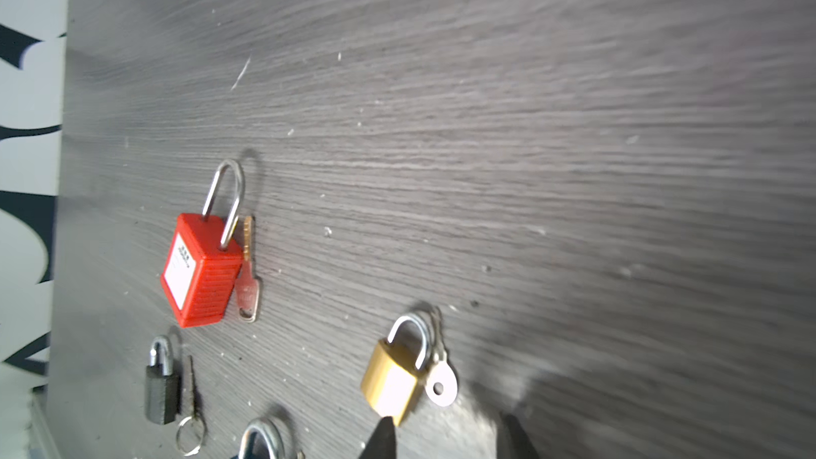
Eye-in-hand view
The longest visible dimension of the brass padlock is 36 mm.
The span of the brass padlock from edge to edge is 20 mm.
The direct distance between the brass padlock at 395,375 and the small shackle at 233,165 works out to 134 mm.
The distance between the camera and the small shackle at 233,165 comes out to 173 mm.
